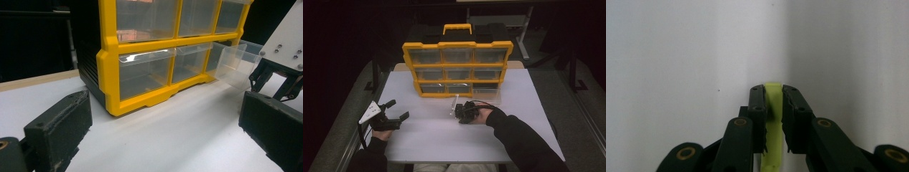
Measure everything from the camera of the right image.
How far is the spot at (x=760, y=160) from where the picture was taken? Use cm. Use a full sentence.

The camera is separated from the spot at (x=760, y=160) by 9.2 cm.

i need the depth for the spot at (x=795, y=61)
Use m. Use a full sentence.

The spot at (x=795, y=61) appears at a camera distance of 0.116 m.

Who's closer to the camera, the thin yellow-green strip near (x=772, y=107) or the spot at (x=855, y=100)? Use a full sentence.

Looking at the thin yellow-green strip near (x=772, y=107) and the spot at (x=855, y=100), what sits nearer the lens is the thin yellow-green strip near (x=772, y=107).

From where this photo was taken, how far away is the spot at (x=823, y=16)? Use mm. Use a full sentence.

The spot at (x=823, y=16) lies at roughly 118 mm from the camera.

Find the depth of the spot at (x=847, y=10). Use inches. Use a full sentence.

The z-distance from the camera to the spot at (x=847, y=10) is 4.7 in.

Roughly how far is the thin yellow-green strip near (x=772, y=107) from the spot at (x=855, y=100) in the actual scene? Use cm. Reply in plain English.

Straight-line distance, the thin yellow-green strip near (x=772, y=107) to the spot at (x=855, y=100): 7.3 cm.

